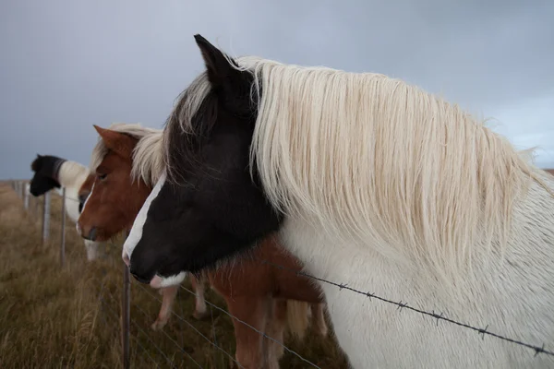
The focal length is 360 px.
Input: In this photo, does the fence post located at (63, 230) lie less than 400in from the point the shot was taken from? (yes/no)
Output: yes
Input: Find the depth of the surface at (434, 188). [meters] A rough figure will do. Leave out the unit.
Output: 1.03
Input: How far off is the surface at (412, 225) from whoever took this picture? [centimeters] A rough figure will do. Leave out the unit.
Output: 104
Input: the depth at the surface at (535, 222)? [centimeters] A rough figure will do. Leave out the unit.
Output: 100
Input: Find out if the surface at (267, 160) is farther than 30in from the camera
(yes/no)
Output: yes
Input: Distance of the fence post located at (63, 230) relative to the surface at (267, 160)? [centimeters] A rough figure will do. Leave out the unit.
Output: 453
